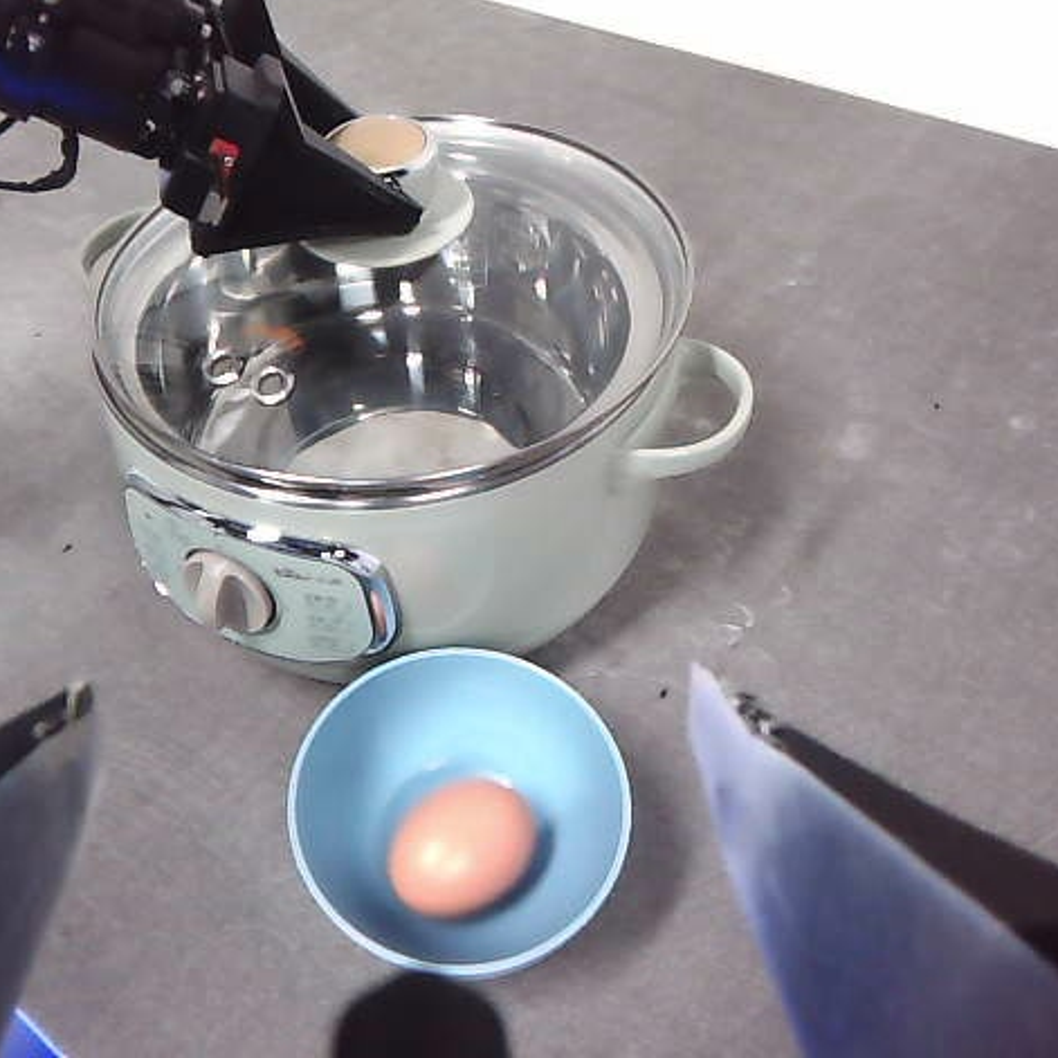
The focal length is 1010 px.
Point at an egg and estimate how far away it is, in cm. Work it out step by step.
Position in the image: (463, 845)
Edge pixels: (391, 884), (533, 813)
Size in the image = sqrt((533 - 391)**2 + (884 - 813)**2) = 159 px
Real size ~ 5.8 cm
Depth = focal length * real size / size in the image = 1010 * 5.8 / 159 = 36.8 cm
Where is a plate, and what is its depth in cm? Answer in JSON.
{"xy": [342, 769], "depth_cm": 38.5}
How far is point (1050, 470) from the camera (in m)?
0.505
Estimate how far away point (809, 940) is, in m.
0.105
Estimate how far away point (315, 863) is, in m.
0.353
